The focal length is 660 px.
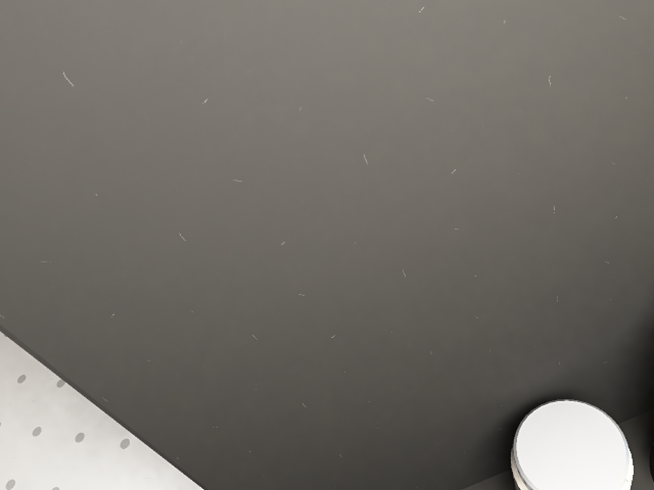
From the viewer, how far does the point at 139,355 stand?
0.304 m

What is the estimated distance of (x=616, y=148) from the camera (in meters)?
0.295

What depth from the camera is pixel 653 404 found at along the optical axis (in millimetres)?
529

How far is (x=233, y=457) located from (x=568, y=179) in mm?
247

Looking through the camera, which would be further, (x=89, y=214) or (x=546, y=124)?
(x=546, y=124)

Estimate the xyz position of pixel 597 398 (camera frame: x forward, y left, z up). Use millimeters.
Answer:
(488, -201, -114)

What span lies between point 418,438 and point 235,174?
275 mm

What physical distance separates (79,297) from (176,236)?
4.8 cm

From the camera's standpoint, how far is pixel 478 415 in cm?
45.1

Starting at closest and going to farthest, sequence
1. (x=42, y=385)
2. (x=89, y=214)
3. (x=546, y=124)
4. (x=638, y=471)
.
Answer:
1. (x=89, y=214)
2. (x=546, y=124)
3. (x=638, y=471)
4. (x=42, y=385)

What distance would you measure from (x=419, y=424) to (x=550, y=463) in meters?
0.085

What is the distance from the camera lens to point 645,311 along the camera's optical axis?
16.24 inches

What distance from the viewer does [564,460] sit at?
414 millimetres

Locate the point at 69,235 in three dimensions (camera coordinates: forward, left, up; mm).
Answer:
(245, 94, 4)

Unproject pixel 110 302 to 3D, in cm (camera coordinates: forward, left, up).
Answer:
(27.5, 8.9, -2.4)

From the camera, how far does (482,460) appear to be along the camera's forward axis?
0.510 m

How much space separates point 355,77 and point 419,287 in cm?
13.1

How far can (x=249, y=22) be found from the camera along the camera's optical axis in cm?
20.5

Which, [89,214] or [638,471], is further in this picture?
[638,471]

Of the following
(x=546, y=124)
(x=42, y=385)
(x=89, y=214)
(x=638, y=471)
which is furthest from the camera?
(x=42, y=385)

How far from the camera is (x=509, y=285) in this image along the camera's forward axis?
34.8 cm

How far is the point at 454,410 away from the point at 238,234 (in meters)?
0.235
